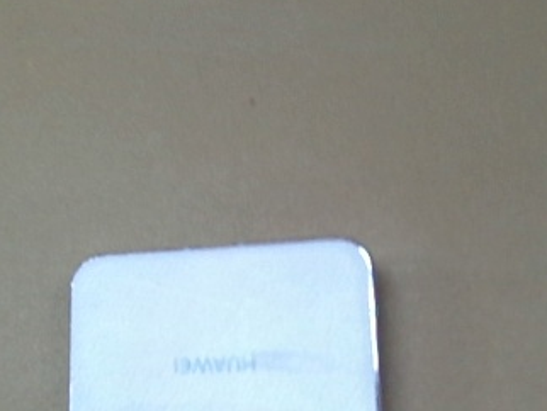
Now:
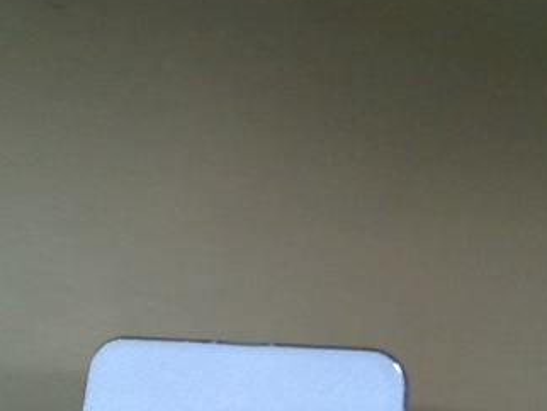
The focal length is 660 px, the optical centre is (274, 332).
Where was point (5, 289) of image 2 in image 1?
out of view
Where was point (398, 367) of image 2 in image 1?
moved
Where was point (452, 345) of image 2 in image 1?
out of view
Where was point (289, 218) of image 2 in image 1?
out of view
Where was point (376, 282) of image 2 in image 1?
out of view
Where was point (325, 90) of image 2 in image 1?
out of view
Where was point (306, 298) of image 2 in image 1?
out of view
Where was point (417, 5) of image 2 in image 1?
out of view
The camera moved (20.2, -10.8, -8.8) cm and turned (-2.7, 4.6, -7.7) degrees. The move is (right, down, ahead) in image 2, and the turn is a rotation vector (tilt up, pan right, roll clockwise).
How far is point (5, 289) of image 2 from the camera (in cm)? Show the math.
In image 1: out of view, so can't triangulate
Estimated depth ≈ 27.0 cm
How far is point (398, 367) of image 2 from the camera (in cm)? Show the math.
In image 1: it moved, so can't triangulate
Estimated depth ≈ 14.8 cm
